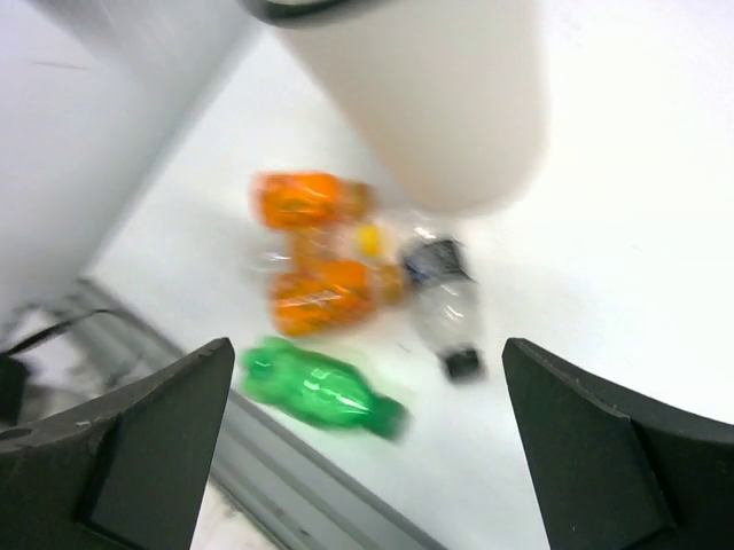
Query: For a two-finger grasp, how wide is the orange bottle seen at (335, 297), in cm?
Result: 5.9
